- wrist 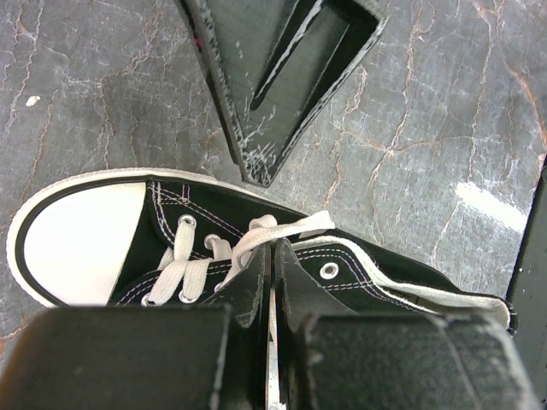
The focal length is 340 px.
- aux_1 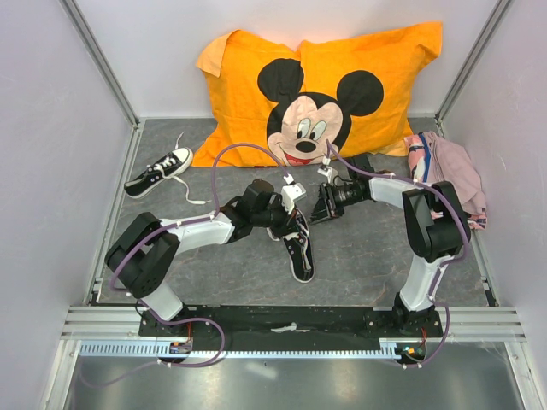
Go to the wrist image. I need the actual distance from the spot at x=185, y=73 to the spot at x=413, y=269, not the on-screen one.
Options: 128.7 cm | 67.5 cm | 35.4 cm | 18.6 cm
18.6 cm
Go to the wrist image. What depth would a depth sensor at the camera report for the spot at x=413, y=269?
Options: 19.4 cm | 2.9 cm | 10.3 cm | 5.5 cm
19.4 cm
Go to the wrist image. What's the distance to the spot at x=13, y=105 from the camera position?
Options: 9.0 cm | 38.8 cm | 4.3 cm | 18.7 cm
18.7 cm
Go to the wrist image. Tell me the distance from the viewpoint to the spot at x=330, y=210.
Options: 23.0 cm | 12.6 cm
23.0 cm
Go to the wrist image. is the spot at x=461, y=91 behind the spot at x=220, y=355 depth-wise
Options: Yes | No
Yes
